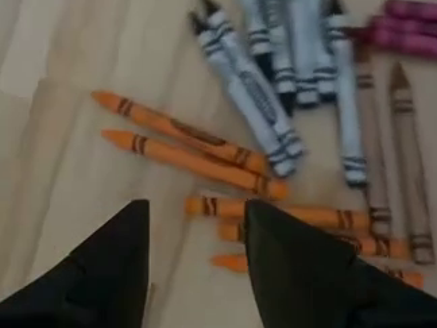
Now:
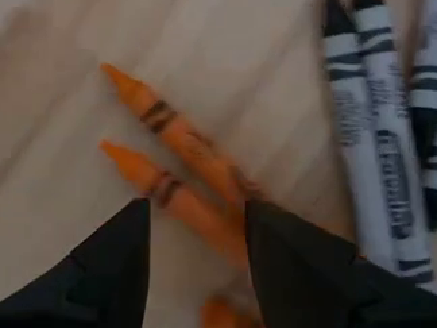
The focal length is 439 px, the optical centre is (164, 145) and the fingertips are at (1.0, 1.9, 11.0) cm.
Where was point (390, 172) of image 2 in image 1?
[253, 91]
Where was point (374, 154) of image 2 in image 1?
[242, 85]
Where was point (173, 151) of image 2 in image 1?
[139, 123]
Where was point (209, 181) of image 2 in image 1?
[161, 131]
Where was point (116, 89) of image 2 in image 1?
[100, 102]
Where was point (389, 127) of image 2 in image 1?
[245, 69]
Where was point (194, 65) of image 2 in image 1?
[136, 75]
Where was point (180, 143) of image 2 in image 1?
[140, 117]
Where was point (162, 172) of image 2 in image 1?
[135, 135]
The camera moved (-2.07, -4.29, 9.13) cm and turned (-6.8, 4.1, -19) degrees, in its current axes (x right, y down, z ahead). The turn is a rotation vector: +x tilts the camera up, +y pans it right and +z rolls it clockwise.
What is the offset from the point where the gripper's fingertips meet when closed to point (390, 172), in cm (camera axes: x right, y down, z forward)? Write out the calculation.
Match in image 1: (253, 91)
Lens distortion: small
Without the rotation = (253, 91) rotated by (6.8, -4.1, 19) degrees = (244, 66)
Disparity in x = 244 − 390 = -146 px
Pixels from centre = 244 − 164 = 80 px
Depth = (focal length × move right − pixels from centre × move ahead) ÷ disparity = (439 × (-2.07) − 80 × 9.13) ÷ (-146) = (-908.73 − 730.4) ÷ (-146) = -1639.13 ÷ (-146) = 11.2 cm
Right of the camera = (x − centre x) × depth ÷ focal length = (390 − 164) × 11.2 ÷ 439 = 5.8 cm
Down from the camera = (y − centre y) × depth ÷ focal length = (172 − 145) × 11.2 ÷ 439 = 0.7 cm
Offset = (right, down, depth) − fingertips = (5.8, 0.7, 11.2) − (1.0, 1.9, 11.0) = (4.8, -1.2, 0.2) cm
If I closed now, would that point be between the fingertips? maybe
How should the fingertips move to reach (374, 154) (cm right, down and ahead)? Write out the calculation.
Match in image 1: (242, 85)
Lens distortion: small
Without the rotation = (242, 85) rotated by (6.8, -4.1, 19) degrees = (236, 57)
Disparity in x = 236 − 374 = -138 px
Pixels from centre = 236 − 164 = 72 px
Depth = (focal length × move right − pixels from centre × move ahead) ÷ disparity = (439 × (-2.07) − 72 × 9.13) ÷ (-138) = (-908.73 − 657.36) ÷ (-138) = -1566.09 ÷ (-138) = 11.3 cm
Right of the camera = (x − centre x) × depth ÷ focal length = (374 − 164) × 11.3 ÷ 439 = 5.4 cm
Down from the camera = (y − centre y) × depth ÷ focal length = (154 − 145) × 11.3 ÷ 439 = 0.2 cm
Offset = (right, down, depth) − fingertips = (5.4, 0.2, 11.3) − (1.0, 1.9, 11.0) = (4.4, -1.7, 0.3) cm
If I closed now, would that point be between the fingertips? maybe
